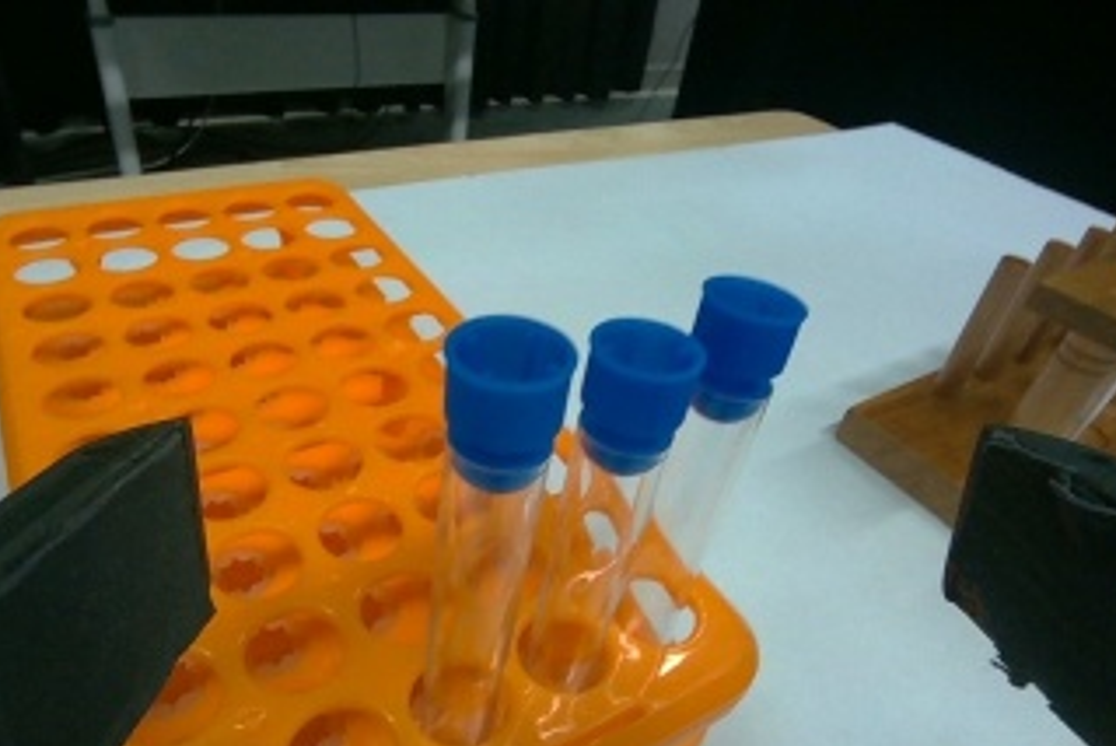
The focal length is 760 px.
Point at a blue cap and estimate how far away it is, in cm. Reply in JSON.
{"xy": [512, 358], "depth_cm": 9.7}
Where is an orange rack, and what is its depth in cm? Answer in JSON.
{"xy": [222, 306], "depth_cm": 22.4}
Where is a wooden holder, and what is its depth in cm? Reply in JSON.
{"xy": [1072, 295], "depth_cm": 21.0}
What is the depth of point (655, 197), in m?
0.446
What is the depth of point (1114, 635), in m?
0.065
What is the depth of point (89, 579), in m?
0.065
